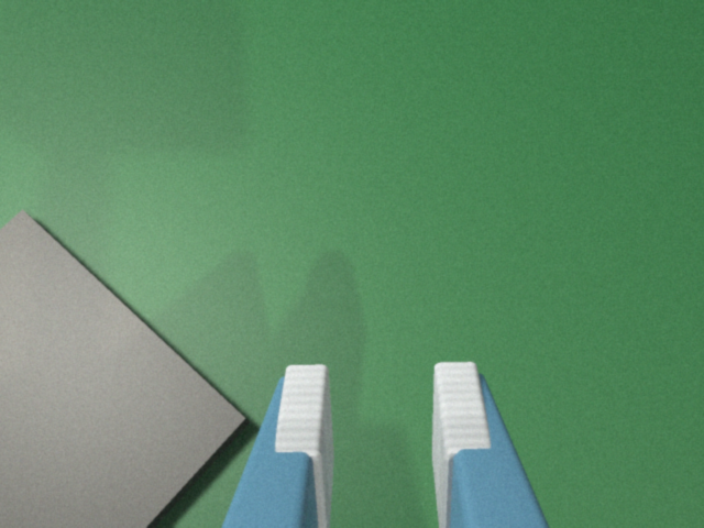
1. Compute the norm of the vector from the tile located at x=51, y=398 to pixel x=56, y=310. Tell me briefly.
The real-world distance between the tile located at x=51, y=398 and pixel x=56, y=310 is approximately 0.025 metres.
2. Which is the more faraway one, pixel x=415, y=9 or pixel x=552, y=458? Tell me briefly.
In this photo, of pixel x=415, y=9 and pixel x=552, y=458, the more distant one is pixel x=415, y=9.
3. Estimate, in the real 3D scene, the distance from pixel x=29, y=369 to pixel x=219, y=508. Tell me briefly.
The vector from pixel x=29, y=369 to pixel x=219, y=508 has a length of 0.066 metres.
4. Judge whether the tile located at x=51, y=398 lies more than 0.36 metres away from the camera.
No.
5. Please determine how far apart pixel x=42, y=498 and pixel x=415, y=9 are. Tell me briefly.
Straight-line distance, pixel x=42, y=498 to pixel x=415, y=9: 0.184 metres.
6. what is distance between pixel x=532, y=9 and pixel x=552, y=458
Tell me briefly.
The real-world distance between pixel x=532, y=9 and pixel x=552, y=458 is approximately 0.143 metres.
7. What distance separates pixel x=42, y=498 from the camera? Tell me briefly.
In this image, the depth of pixel x=42, y=498 is roughly 0.187 metres.
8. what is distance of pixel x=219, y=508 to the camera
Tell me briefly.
Pixel x=219, y=508 lies at roughly 0.187 metres from the camera.
